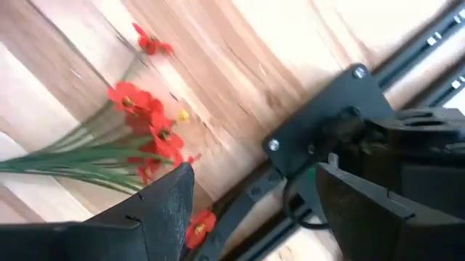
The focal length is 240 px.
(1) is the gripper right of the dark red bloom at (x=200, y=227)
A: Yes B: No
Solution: A
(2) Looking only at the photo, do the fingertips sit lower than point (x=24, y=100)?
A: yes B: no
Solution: A
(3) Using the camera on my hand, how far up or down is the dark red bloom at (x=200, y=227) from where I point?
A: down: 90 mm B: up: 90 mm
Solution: A
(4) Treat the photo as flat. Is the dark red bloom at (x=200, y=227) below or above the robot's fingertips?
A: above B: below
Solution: B
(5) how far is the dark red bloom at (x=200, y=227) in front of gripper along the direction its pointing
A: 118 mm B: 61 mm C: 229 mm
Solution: B
